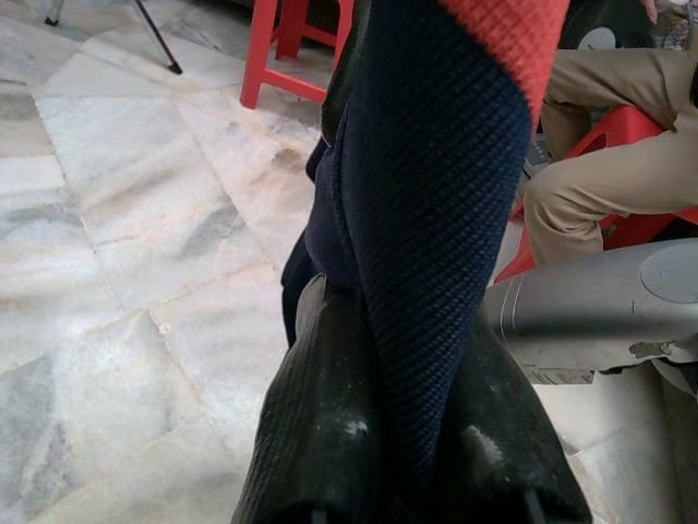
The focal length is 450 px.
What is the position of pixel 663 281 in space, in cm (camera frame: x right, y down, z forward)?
(20.9, 1.3, 29.3)

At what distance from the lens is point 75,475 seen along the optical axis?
0.686 metres

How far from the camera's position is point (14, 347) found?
0.776 metres

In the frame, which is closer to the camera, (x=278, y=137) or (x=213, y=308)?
(x=213, y=308)

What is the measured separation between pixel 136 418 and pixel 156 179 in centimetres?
56.8

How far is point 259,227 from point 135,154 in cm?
37.0

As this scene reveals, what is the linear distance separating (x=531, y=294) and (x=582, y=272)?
43 millimetres

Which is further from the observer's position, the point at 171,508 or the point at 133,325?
the point at 133,325

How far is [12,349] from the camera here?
30.41 inches

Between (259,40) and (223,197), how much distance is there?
434mm

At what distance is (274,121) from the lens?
1.281 meters

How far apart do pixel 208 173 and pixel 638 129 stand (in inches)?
39.08

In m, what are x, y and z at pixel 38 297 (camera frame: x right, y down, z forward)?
(-0.604, 0.069, 0.835)

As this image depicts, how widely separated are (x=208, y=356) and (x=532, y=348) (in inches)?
25.79

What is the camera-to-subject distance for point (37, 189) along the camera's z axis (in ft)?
3.172

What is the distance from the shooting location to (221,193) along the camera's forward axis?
1081 millimetres

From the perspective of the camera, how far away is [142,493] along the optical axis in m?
0.691

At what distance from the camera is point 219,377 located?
828 millimetres

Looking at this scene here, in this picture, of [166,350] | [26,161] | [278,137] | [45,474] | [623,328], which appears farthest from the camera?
[278,137]

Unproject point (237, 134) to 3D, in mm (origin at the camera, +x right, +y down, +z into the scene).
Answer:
(-322, -350, 1214)

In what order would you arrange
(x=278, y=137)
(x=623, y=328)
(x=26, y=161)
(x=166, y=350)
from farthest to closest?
(x=278, y=137), (x=26, y=161), (x=166, y=350), (x=623, y=328)

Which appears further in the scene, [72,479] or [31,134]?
[31,134]

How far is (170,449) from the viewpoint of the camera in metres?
0.737
